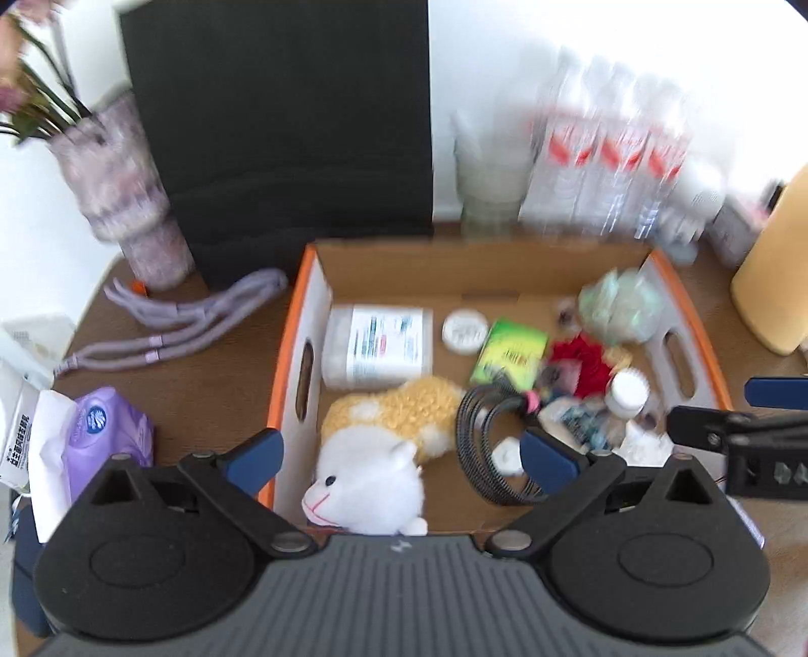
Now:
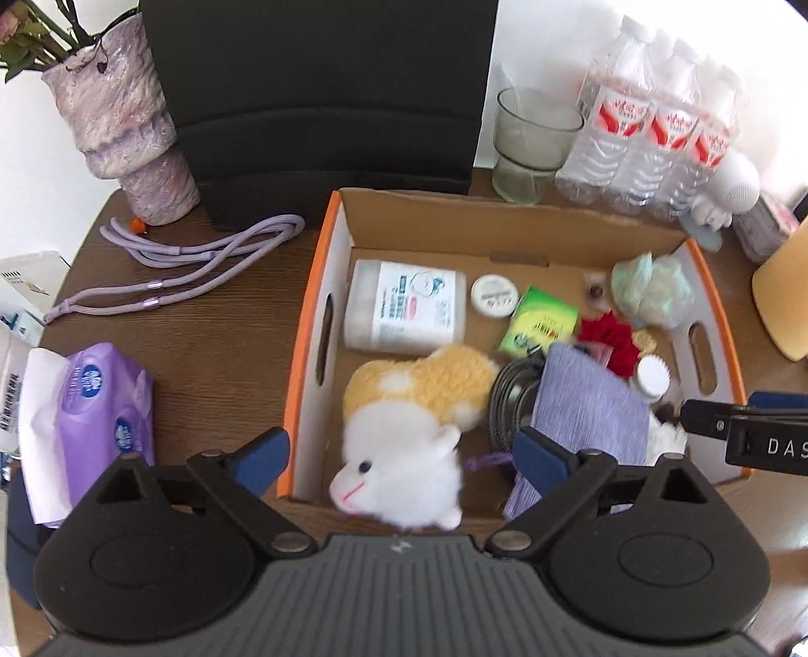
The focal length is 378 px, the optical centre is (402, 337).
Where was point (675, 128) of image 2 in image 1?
[627, 145]
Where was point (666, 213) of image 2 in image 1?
[634, 233]
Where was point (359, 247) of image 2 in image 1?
[334, 295]
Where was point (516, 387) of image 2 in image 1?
[483, 409]
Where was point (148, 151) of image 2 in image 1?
[146, 218]
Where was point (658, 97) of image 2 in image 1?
[605, 119]
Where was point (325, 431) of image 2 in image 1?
[309, 464]
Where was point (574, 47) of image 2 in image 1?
[521, 85]
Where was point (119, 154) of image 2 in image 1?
[120, 220]
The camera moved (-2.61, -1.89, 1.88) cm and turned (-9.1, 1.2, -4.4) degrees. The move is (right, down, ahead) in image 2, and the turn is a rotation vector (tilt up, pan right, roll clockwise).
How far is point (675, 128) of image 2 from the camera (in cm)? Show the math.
Match in image 1: (627, 145)
Lens distortion: too large to triangulate
Estimated depth ~ 25.2 cm
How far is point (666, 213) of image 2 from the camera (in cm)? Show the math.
Match in image 1: (634, 233)
Lens distortion: too large to triangulate
Estimated depth ~ 36.3 cm
